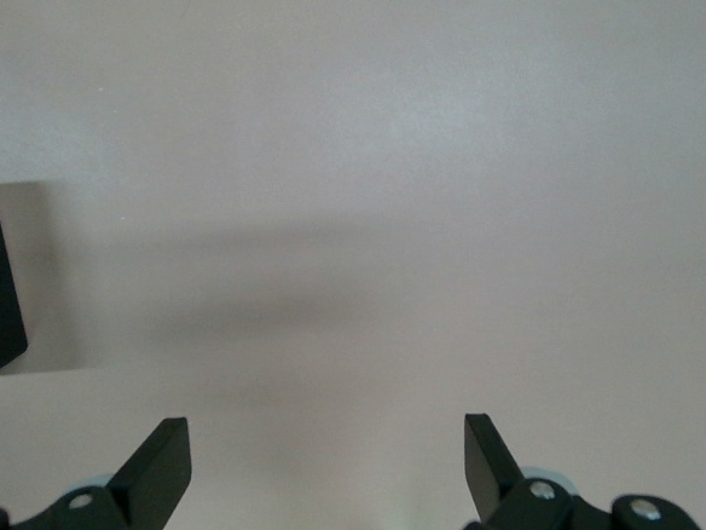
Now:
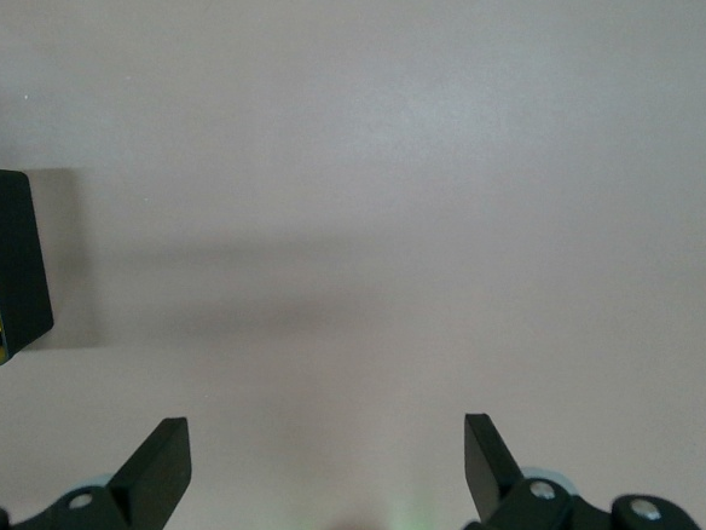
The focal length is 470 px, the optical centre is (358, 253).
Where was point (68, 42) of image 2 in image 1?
[35, 48]
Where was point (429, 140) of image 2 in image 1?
[421, 152]
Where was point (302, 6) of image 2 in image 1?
[285, 10]
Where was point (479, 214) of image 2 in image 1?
[473, 229]
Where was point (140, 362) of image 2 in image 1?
[119, 384]
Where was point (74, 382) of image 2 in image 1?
[49, 406]
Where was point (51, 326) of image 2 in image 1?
[25, 348]
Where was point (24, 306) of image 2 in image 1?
out of view
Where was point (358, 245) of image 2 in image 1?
[346, 261]
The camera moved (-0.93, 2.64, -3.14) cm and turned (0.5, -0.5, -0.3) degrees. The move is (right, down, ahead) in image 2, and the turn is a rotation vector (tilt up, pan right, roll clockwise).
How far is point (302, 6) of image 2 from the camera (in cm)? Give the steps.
In image 1: (285, 10)
Lens distortion: small
With the camera's turn undone = (285, 10) rotated by (-0.5, 0.5, 0.3) degrees = (291, 15)
Shift in x = 291 - 302 = -11 px
Pixels from centre = 291 - 358 = -67 px
Depth = (focal length × move right - pixels from centre × move ahead) / shift = (470 × (-0.93) - (-67) × (-3.14)) / (-11) = (-437.1 - 210.38) / (-11) = -647.48 / (-11) = 58.9 cm
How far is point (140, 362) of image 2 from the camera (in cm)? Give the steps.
In image 1: (119, 384)
Lens distortion: small
With the camera's turn undone = (119, 384) rotated by (-0.5, 0.5, 0.3) degrees = (123, 387)
Shift in y = 387 - 362 = 25 px
Pixels from centre = 387 - 253 = 134 px
Depth = (focal length × move down - pixels from centre × move ahead) / shift = (470 × 2.64 - 134 × (-3.14)) / 25 = (1240.8 - (-420.76)) / 25 = 1661.56 / 25 = 66.5 cm
